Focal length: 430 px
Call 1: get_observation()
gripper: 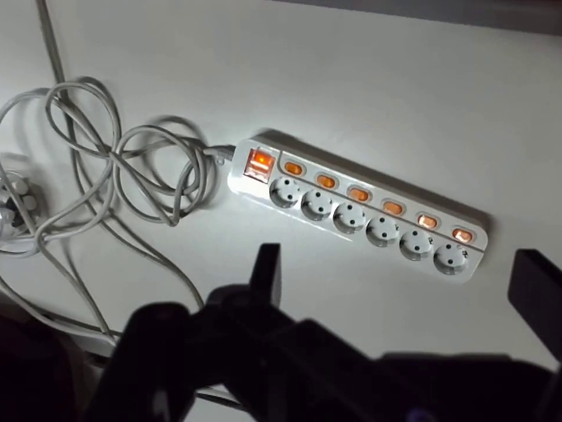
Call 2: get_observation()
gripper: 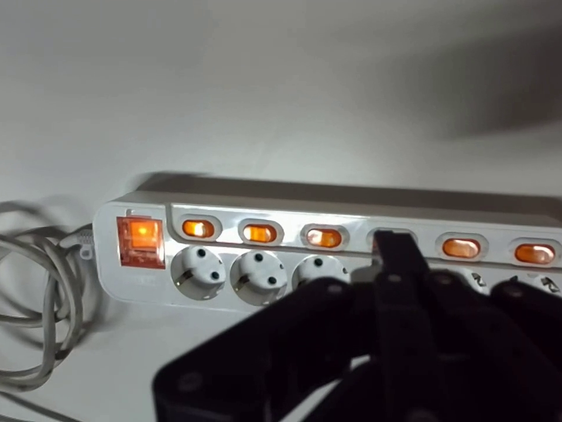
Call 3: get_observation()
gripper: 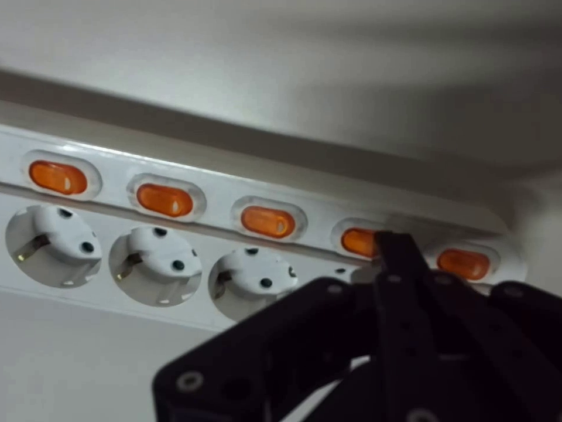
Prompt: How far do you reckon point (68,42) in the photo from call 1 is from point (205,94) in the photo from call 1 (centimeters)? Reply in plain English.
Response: As the crow flies, point (68,42) in the photo from call 1 to point (205,94) in the photo from call 1 is 20.0 centimetres.

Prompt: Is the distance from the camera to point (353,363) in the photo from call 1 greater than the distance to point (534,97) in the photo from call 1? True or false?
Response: False.

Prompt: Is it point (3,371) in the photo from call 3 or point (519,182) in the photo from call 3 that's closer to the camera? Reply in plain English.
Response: Between point (3,371) in the photo from call 3 and point (519,182) in the photo from call 3, the one more in the foreground is point (519,182) in the photo from call 3.

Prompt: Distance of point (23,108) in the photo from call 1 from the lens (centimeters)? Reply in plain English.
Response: Judging by eye, point (23,108) in the photo from call 1 is 64.3 centimetres from the camera.

